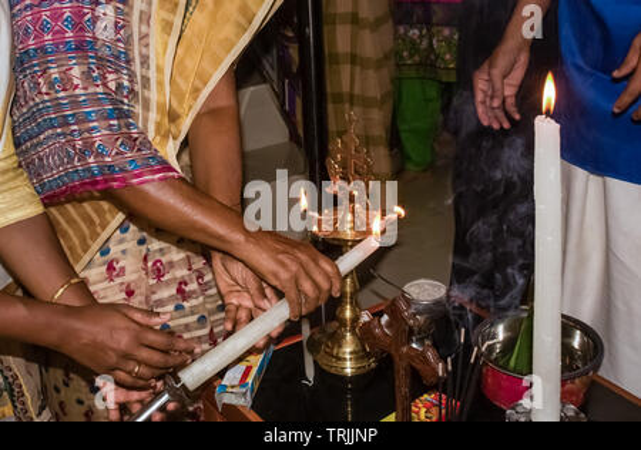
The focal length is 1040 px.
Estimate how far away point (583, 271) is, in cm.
178.4
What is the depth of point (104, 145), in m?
1.341
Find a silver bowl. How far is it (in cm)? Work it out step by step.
Pixel: (513, 383)
Endpoints: (483, 358), (603, 359)
Apparent size = √((603 - 483)² + (359 - 358)²) = 120 px
Physical size ≈ 14.9 cm
Depth = focal length × physical size / apparent size = 1040 × 14.9 / 120 = 129.1 cm
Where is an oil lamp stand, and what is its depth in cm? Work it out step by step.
Pixel: (344, 335)
Endpoints: (339, 375), (351, 241)
Apparent size = √((351 - 339)² + (375 - 241)²) = 135 px
Physical size ≈ 18.3 cm
Depth = focal length × physical size / apparent size = 1040 × 18.3 / 135 = 141.0 cm
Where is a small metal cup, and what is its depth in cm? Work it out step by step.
Pixel: (426, 309)
Endpoints: (422, 348), (428, 279)
Apparent size = √((428 - 422)² + (348 - 279)²) = 69 px
Physical size ≈ 10.1 cm
Depth = focal length × physical size / apparent size = 1040 × 10.1 / 69 = 152.2 cm
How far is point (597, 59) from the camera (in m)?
1.646
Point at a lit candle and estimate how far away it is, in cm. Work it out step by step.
Pixel: (547, 262)
Endpoints: (547, 419), (550, 74)
Apparent size = √((550 - 547)² + (419 - 74)²) = 345 px
Physical size ≈ 33.3 cm
Depth = focal length × physical size / apparent size = 1040 × 33.3 / 345 = 100.4 cm
